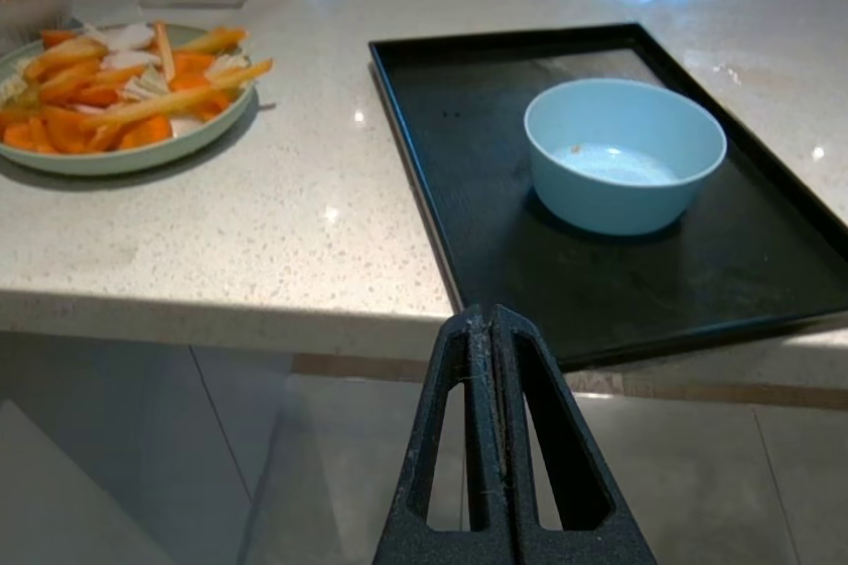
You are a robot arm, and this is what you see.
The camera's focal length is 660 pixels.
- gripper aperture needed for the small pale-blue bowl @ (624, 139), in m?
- 0.116 m
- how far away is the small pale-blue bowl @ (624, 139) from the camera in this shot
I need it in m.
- 0.444 m
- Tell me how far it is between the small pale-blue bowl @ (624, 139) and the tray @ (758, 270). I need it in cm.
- 12.9 cm
